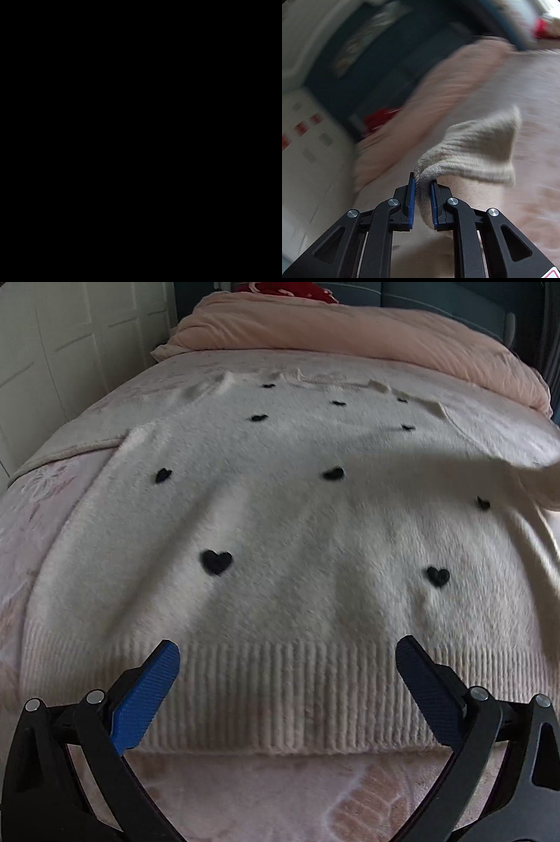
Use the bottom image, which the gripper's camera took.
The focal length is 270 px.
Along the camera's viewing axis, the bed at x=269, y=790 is 97 millimetres out.
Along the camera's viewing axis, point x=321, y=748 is 108 millimetres out.
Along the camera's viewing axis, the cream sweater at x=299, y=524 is 195 millimetres out.
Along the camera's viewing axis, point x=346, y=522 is 196 millimetres out.
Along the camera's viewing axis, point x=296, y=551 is 181 millimetres out.
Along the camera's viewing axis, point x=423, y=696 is 80 millimetres out.
